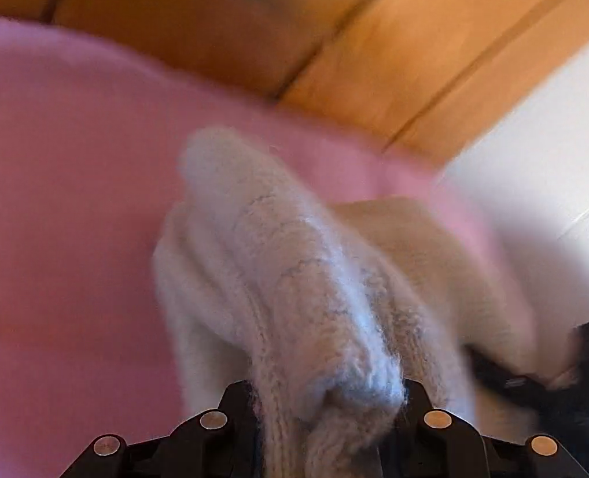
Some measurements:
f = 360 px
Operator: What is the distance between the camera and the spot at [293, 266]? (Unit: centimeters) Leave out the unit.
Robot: 9.7
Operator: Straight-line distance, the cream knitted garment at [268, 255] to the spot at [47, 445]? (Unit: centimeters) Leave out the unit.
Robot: 12.7
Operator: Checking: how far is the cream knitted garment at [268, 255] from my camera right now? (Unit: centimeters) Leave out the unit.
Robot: 10.2
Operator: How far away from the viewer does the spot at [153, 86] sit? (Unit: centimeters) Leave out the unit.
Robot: 32.9
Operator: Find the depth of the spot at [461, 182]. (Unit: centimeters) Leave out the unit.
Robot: 78.2
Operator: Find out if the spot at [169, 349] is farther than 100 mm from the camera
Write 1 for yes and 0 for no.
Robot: 1
